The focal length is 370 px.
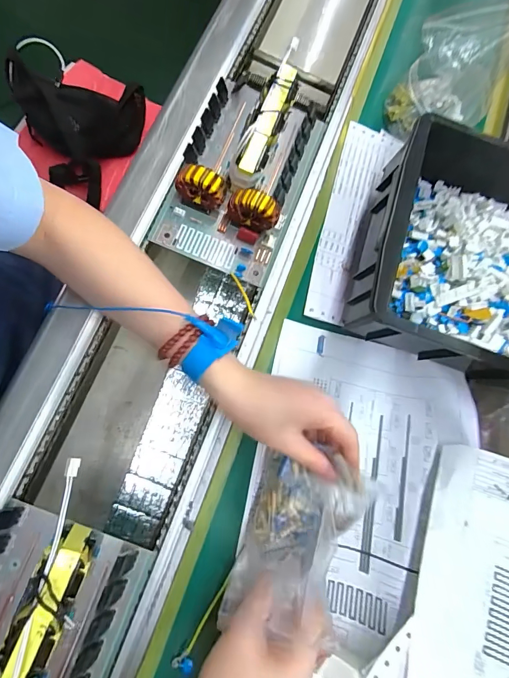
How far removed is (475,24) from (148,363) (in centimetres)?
49.9

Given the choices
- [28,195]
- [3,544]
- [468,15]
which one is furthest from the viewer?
[468,15]

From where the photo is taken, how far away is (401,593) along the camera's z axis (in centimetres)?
35.0

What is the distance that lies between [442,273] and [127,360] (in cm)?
36.4

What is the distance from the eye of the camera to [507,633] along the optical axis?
0.32 metres

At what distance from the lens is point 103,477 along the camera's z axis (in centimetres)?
43.5

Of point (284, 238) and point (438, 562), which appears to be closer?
point (438, 562)

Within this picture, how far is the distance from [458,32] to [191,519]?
54.0cm

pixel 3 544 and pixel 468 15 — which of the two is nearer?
pixel 3 544

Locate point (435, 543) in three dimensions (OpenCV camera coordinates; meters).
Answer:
(0.141, 0.159, 0.333)

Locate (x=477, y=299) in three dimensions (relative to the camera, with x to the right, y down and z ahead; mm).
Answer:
(214, -44, 381)

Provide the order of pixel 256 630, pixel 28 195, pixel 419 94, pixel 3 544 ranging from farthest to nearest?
pixel 419 94 > pixel 3 544 > pixel 256 630 > pixel 28 195

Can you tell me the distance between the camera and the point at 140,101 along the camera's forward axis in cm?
58.1

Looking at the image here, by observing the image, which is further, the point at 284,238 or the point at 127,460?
the point at 127,460

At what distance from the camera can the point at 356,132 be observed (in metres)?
0.41

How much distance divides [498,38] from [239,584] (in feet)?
1.81

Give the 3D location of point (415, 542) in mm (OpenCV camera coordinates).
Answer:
(134, 169, 355)

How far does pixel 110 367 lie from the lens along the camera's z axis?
1.477ft

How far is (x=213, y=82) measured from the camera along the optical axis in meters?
0.37

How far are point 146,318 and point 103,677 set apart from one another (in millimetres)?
298

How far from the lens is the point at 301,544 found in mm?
325

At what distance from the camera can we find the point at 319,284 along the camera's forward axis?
38.7 cm

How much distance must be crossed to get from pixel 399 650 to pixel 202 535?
0.542ft
